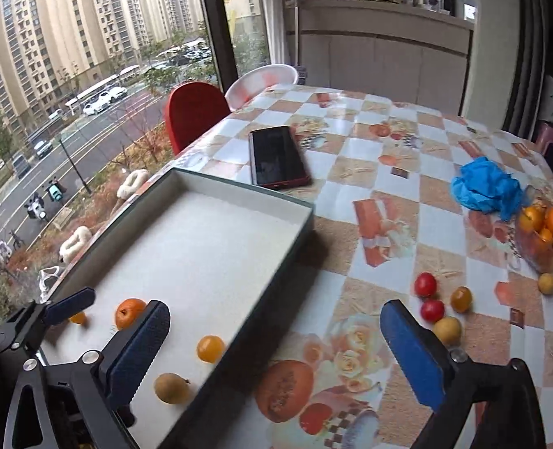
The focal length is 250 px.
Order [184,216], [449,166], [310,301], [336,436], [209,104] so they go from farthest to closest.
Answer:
[209,104]
[449,166]
[184,216]
[310,301]
[336,436]

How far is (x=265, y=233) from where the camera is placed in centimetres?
27.1

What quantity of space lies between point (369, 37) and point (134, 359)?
1.67 meters

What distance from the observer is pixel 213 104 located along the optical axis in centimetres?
96.5

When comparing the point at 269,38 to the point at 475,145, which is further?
the point at 269,38

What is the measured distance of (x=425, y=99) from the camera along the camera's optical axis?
1.22m

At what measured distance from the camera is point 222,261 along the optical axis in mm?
251

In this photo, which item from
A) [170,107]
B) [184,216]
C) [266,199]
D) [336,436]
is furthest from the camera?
[170,107]

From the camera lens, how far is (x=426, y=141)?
383 millimetres

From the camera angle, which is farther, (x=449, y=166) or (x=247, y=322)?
(x=449, y=166)

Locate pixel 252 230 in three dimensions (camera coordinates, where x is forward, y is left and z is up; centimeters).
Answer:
(27.6, 2.6, -0.7)

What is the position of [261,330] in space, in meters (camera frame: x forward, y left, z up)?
(0.201, 0.013, -0.089)

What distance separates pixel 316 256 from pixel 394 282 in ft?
0.27

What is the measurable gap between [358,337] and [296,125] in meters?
0.38

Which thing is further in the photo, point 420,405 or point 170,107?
point 170,107

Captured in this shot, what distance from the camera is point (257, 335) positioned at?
19.8cm

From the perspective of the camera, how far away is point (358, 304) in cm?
20.7

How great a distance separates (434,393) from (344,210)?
0.24 meters

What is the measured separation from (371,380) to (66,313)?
259 millimetres

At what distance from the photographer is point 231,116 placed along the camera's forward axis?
495 mm

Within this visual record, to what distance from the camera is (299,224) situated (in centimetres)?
27.1

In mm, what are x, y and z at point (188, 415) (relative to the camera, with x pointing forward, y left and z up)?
(139, 65, -140)

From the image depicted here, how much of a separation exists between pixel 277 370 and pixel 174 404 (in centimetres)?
9.0
